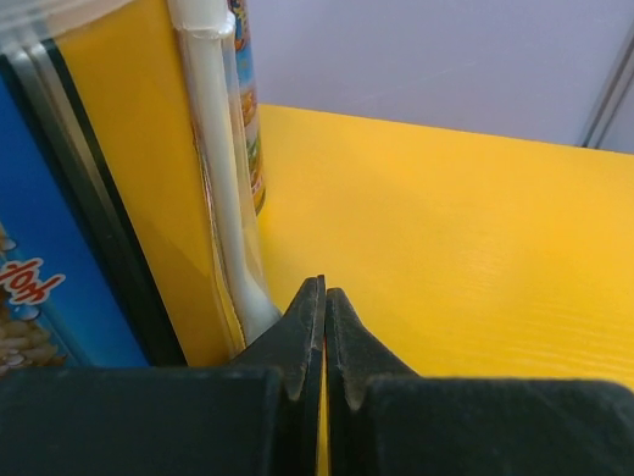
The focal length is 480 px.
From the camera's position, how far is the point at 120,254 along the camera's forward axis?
0.10 meters

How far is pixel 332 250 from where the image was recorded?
8.11 inches

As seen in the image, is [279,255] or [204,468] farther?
[279,255]

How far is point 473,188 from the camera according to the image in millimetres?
231

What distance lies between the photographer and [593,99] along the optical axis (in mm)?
770

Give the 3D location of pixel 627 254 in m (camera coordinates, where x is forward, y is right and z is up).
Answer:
(0.202, 0.135, -0.007)

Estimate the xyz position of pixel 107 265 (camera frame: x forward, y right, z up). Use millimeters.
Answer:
(102, -44, -6)

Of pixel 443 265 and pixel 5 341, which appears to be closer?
pixel 5 341

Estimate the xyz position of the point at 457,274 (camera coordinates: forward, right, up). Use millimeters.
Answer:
(196, 58, -15)

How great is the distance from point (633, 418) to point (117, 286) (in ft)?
0.33

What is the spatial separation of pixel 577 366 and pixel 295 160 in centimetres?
15.6

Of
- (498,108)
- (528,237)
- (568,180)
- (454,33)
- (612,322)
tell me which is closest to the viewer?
(612,322)

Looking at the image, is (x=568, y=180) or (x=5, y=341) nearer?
(x=5, y=341)

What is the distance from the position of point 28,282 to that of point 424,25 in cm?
48.0

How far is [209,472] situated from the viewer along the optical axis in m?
0.03

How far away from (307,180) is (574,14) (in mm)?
564

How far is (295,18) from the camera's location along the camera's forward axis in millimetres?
401

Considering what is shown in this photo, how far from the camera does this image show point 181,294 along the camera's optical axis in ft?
0.41

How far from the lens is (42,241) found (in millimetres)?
89

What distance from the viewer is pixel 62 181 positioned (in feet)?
0.28

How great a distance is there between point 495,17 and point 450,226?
42.2 centimetres

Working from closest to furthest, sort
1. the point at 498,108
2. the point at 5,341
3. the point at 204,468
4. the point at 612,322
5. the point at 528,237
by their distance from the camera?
the point at 204,468 < the point at 5,341 < the point at 612,322 < the point at 528,237 < the point at 498,108

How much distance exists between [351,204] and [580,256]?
103 millimetres
